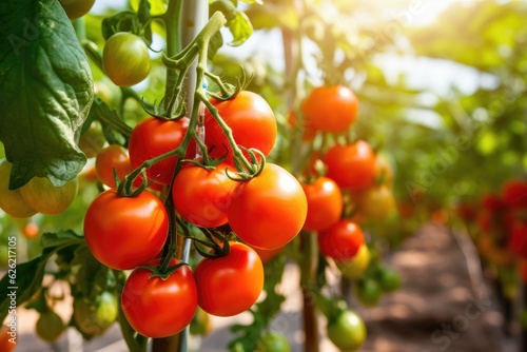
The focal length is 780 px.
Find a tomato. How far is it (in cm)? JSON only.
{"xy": [268, 209], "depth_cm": 65.6}
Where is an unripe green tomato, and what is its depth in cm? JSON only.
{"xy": [49, 195], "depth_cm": 73.9}
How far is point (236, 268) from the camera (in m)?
0.699
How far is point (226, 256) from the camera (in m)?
0.713
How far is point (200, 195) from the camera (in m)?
0.653
